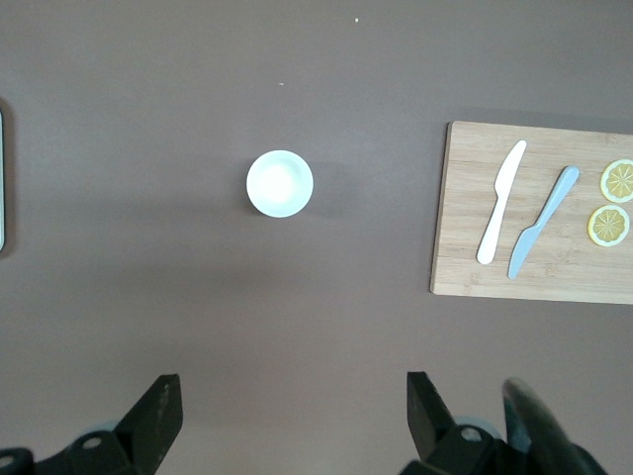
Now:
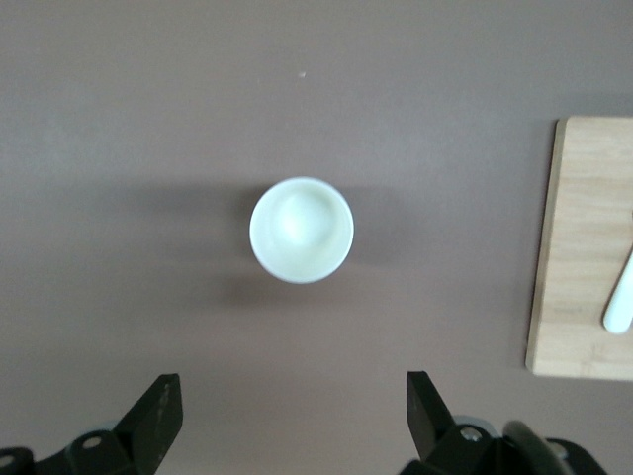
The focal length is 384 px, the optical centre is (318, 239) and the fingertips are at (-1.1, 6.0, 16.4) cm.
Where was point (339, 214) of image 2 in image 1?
[304, 175]
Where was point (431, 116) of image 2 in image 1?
[367, 116]
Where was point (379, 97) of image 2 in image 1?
[333, 102]
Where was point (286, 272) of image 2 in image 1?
[268, 210]
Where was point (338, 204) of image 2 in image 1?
[304, 168]
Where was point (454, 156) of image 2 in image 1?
[382, 144]
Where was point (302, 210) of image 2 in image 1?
[279, 172]
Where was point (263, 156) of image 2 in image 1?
[253, 139]
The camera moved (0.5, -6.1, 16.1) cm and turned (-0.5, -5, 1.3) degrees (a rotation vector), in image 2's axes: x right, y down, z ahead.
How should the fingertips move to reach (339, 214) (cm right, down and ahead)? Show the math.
In image 1: (304, 175)
Lens distortion: small
With the camera's turn undone = (304, 175) rotated by (0.5, 5, -1.3) degrees = (336, 171)
Parallax in y = 171 - 214 = -43 px
Pixels from centre = 171 - 239 = -68 px
Depth = (focal length * move down - pixels from centre * move ahead) / parallax = (384 * (-6.1) - (-68) * 16.1) / (-43) = (-2342.4 - (-1094.8)) / (-43) = -1247.6 / (-43) = 29.0 cm
Right of the camera = (x - centre x) * depth / focal length = (339 - 318) * 29.0 / 384 = 1.6 cm
Down from the camera = (y - centre y) * depth / focal length = (214 - 239) * 29.0 / 384 = -1.9 cm
Offset = (right, down, depth) - fingertips = (1.6, -1.9, 29.0) - (-1.1, 6.0, 16.4) = (2.7, -7.9, 12.6) cm
Between the fingers? no
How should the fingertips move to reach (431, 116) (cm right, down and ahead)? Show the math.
In image 1: (367, 116)
Lens distortion: small
With the camera's turn undone = (367, 116) rotated by (0.5, 5, -1.3) degrees = (399, 109)
Parallax in x = 399 - 431 = -32 px
Pixels from centre = 399 - 318 = 81 px
Depth = (focal length * move right - pixels from centre * move ahead) / parallax = (384 * 0.5 - 81 * 16.1) / (-32) = (192 - 1304.1) / (-32) = -1112.1 / (-32) = 34.8 cm
Right of the camera = (x - centre x) * depth / focal length = (431 - 318) * 34.8 / 384 = 10.2 cm
Down from the camera = (y - centre y) * depth / focal length = (116 - 239) * 34.8 / 384 = -11.1 cm
Offset = (right, down, depth) - fingertips = (10.2, -11.1, 34.8) - (-1.1, 6.0, 16.4) = (11.3, -17.1, 18.4) cm
Between the fingers? no
